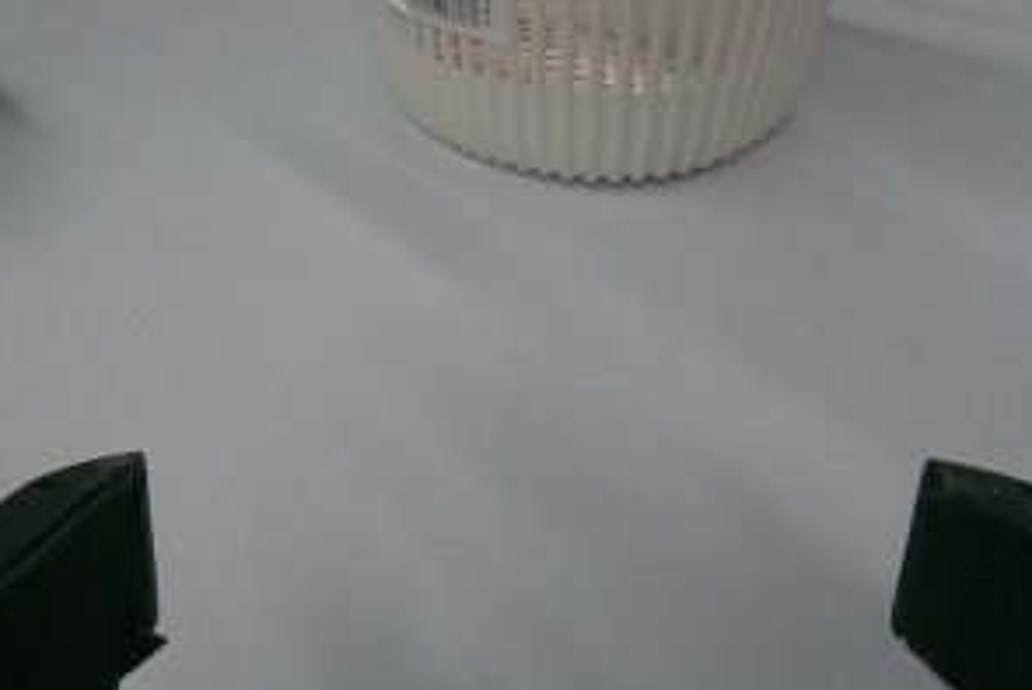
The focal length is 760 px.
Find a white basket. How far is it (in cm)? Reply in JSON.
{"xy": [575, 89], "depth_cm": 21.3}
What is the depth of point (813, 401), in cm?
17.7
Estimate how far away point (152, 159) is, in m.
0.277
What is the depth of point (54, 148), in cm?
29.0
